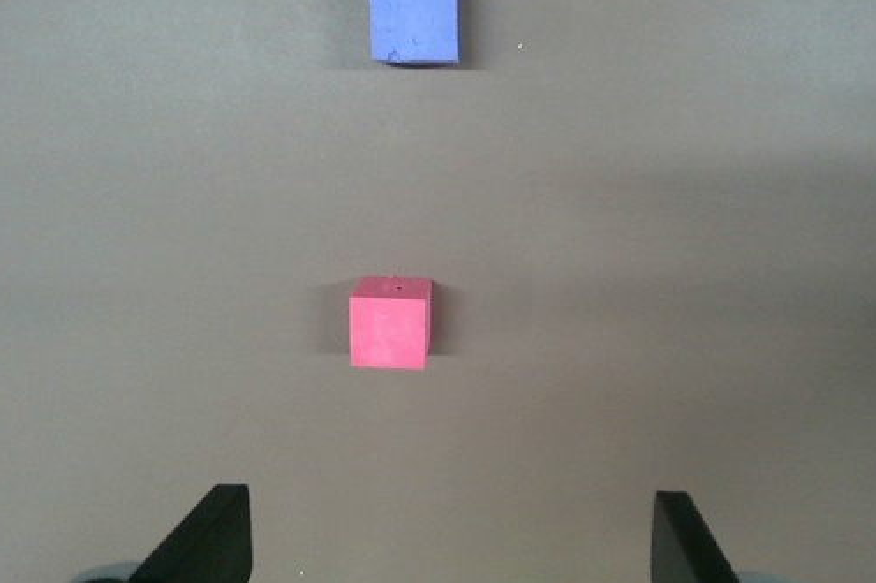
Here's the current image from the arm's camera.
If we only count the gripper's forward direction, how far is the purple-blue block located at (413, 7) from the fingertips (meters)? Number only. 0.338
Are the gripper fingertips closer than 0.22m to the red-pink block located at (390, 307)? nope
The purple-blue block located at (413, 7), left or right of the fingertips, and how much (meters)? left by 0.048
